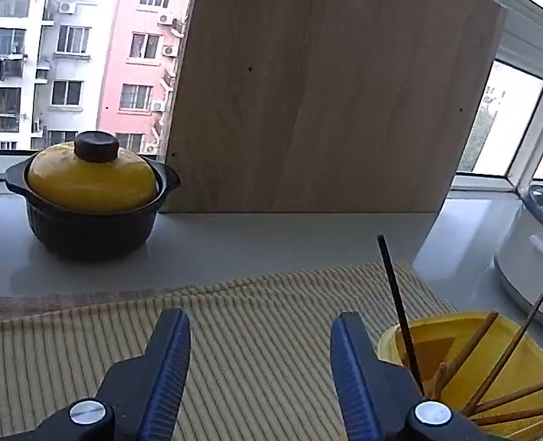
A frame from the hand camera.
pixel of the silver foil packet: Not in view.
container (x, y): column 439, row 334
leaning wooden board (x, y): column 317, row 81
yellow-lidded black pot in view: 1.
